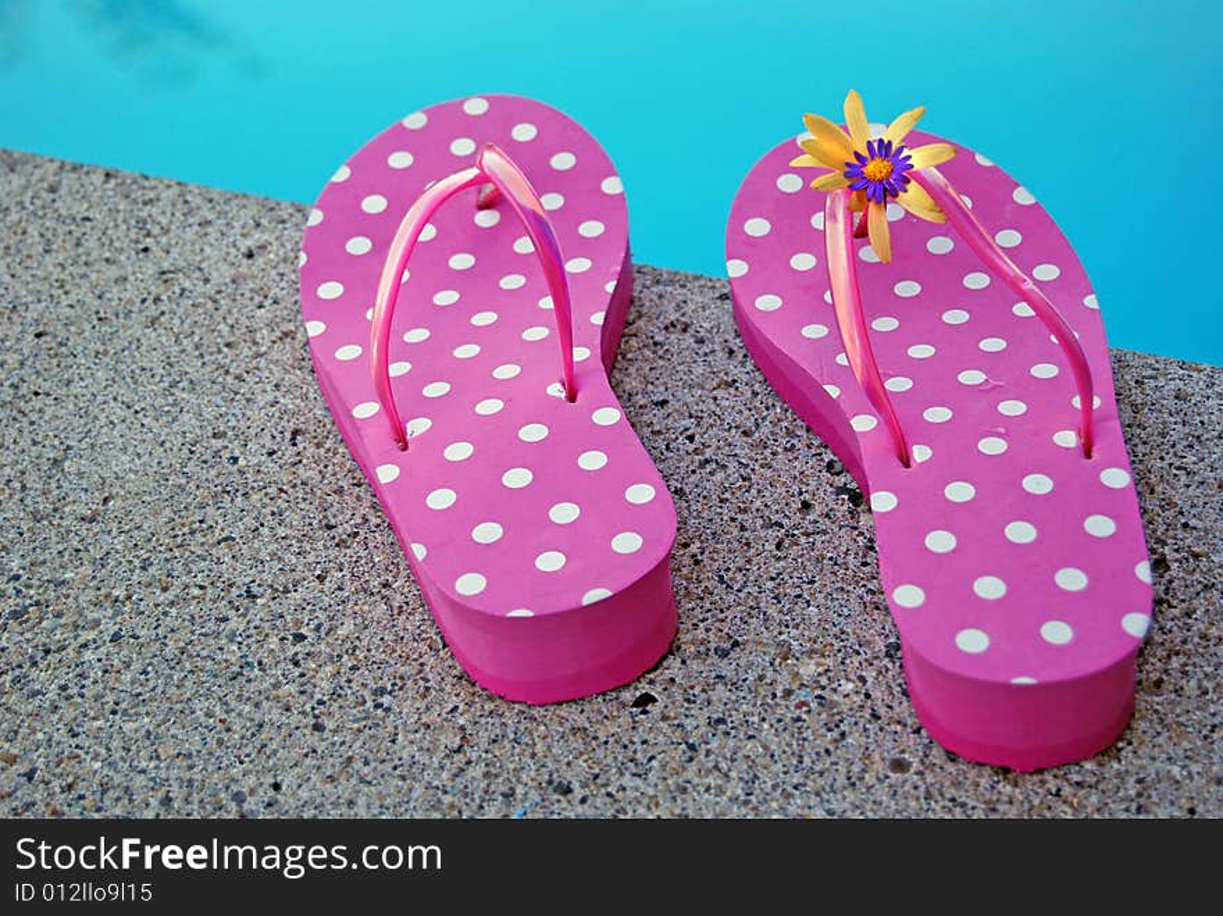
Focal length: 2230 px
> What does the pink flip flop @ x=955, y=427 measure across? Tell me briefly.
Just about 7.8 cm.
> What's the overall length of the pair of flip flops? Answer in a sentence.
I'd guess 25.4 cm.
> Is the pink toe strap @ x=409, y=238 more than 3.9 cm in width?
yep
> What is the longest dimension of the yellow flower? Answer in a sentence.
It measures roughly 5.0 cm.
> Estimate, in the real 3D scene, the distance from the yellow flower @ x=873, y=167 to the pink toe strap @ x=409, y=238. Tell me briefly.
~13.5 cm
